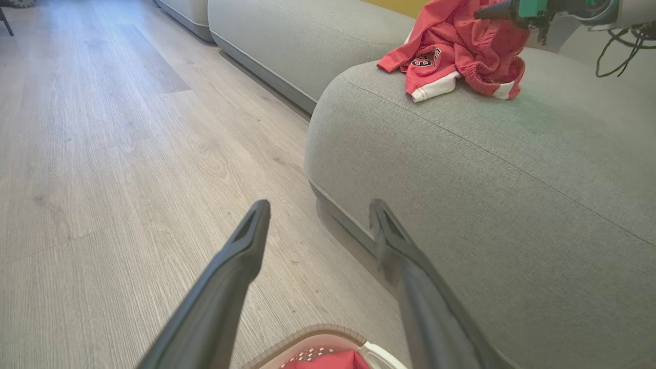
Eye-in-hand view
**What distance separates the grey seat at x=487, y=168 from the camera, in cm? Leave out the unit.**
28.5

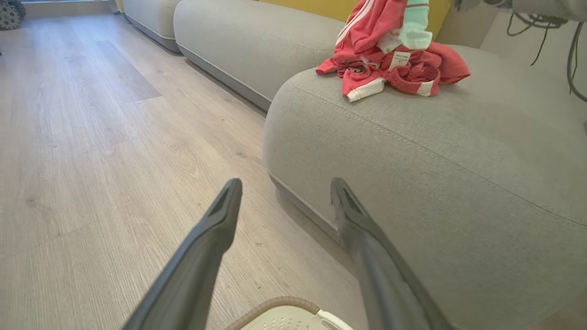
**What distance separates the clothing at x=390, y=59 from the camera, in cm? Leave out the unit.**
37.0

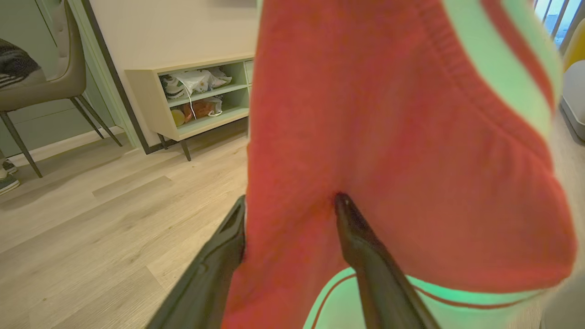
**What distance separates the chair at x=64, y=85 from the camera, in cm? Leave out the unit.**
116.3

